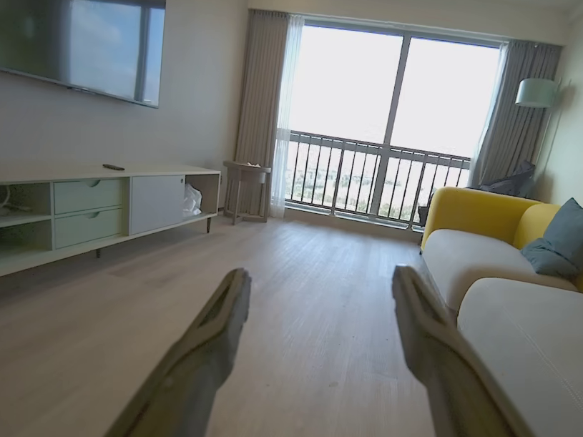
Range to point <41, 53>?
approx. 1572 mm
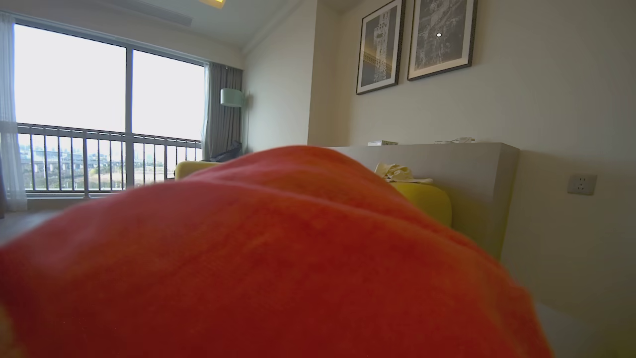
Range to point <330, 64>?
approx. 2097 mm
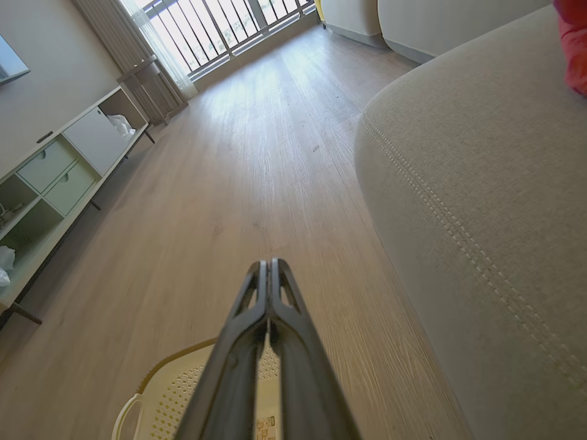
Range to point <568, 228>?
approx. 190 mm
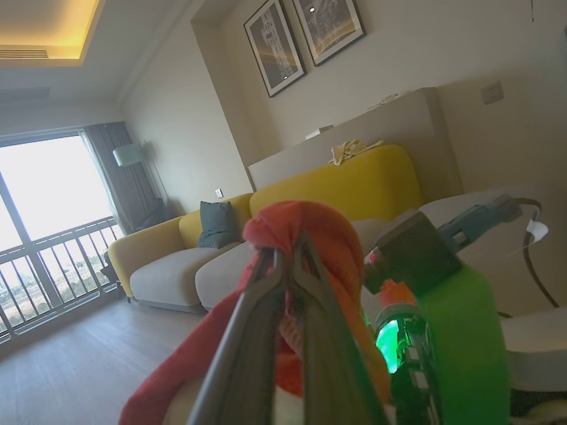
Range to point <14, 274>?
approx. 2684 mm
